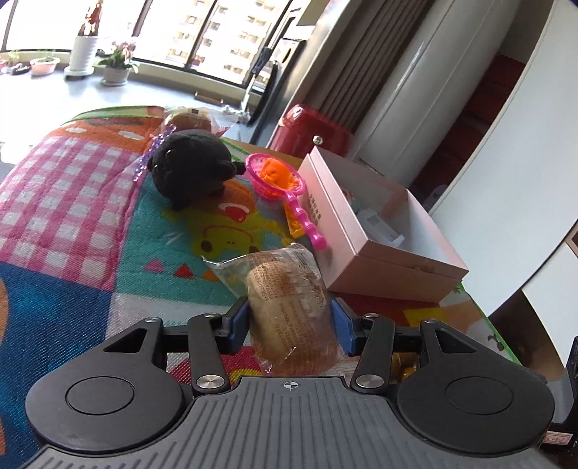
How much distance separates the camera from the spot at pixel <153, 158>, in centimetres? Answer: 22 cm
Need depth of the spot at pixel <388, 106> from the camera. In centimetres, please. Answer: 93 cm
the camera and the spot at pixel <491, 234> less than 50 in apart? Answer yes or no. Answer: yes
